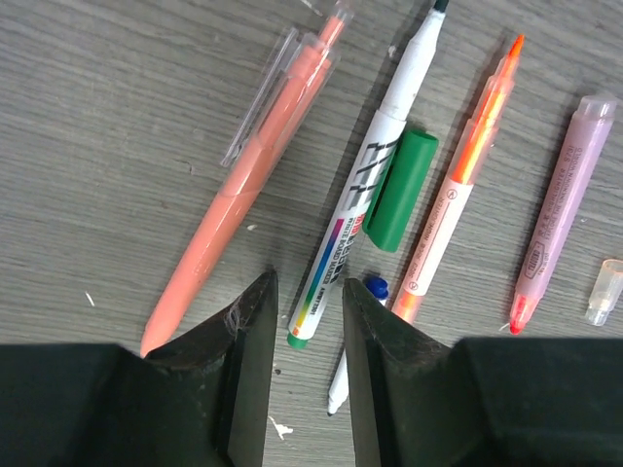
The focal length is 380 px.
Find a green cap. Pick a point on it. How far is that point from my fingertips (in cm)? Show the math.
Where the fingertips would meet: at (306, 278), depth ~ 14.9 cm
Green cap: at (403, 179), depth ~ 12.4 cm
Forward = object depth - fingertip depth = 12.4 - 14.9 = -2.5 cm
Right of the fingertips ~ 3.2 cm
Down from the fingertips ~ -3.5 cm
Straight-line distance = sqrt(forward**2 + right**2 + down**2) = sqrt((-2.5)**2 + 3.2**2 + (-3.5)**2) = 5.4 cm
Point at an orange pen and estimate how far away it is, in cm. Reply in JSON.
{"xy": [481, 128], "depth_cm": 11.9}
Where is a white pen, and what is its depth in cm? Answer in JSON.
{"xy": [387, 124], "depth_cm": 11.3}
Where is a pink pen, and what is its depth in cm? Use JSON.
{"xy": [594, 117], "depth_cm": 12.0}
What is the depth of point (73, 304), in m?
0.14
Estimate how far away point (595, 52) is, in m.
0.12
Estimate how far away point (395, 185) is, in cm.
12.6
